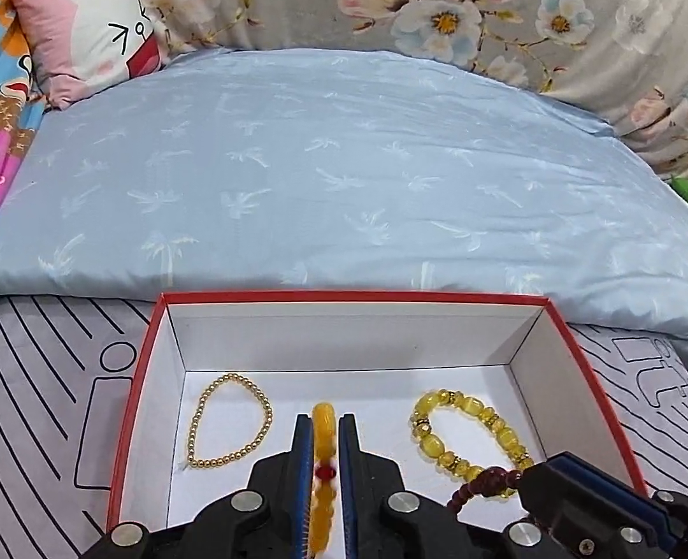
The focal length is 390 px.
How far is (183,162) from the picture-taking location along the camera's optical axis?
0.35 meters

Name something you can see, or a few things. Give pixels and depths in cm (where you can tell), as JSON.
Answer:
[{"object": "orange beaded bracelet", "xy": [323, 439]}, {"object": "chunky yellow bead bracelet", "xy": [471, 436]}, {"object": "red-rimmed white box", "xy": [554, 318], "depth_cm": 21.5}, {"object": "thin gold bead bracelet", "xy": [229, 423]}, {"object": "light blue quilt", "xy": [325, 165], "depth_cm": 38.0}, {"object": "pink rabbit pillow", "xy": [89, 31], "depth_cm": 50.2}]

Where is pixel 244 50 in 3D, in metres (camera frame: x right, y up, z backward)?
(-0.233, 0.572, -0.830)

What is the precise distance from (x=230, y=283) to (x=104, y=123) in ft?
1.32

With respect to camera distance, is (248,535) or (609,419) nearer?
(248,535)

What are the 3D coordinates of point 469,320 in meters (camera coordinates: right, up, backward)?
(0.075, -0.023, -0.223)

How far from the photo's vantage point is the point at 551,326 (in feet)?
0.71

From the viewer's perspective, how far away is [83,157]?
0.36 metres

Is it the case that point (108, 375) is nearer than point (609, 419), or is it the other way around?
point (609, 419)

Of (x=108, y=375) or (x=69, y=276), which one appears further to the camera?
(x=69, y=276)

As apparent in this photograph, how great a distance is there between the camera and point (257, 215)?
29.7cm

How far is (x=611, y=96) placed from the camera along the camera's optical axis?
0.81 meters

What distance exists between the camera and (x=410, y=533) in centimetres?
6.5

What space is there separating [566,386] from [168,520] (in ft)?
0.75

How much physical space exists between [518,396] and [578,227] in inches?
9.85

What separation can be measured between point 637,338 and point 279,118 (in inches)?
19.22

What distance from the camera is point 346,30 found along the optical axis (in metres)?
0.81

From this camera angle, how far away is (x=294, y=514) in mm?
71
